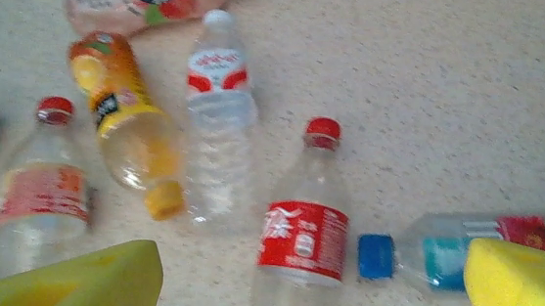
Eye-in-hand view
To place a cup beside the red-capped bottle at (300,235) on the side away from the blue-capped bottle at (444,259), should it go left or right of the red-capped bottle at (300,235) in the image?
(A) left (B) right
(A) left
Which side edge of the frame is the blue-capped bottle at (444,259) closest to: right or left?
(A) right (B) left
(A) right
